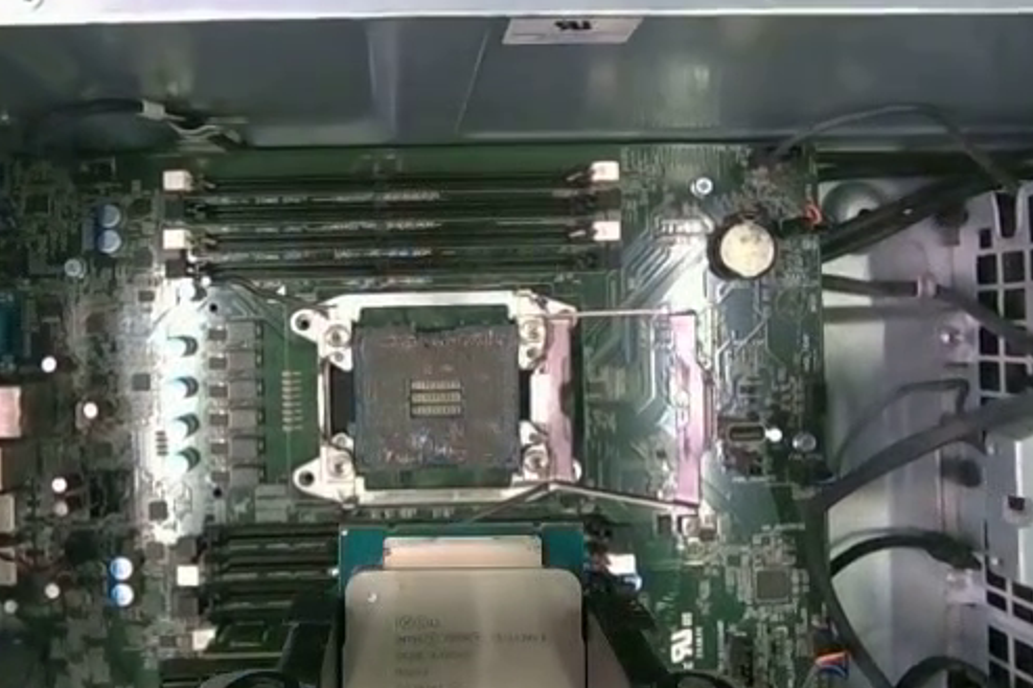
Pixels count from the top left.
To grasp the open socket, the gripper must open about 0.09 metres.
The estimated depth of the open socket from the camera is 0.30 metres.
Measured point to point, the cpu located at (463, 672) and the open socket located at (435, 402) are 0.16 metres apart.
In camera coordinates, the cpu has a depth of 0.14 metres.
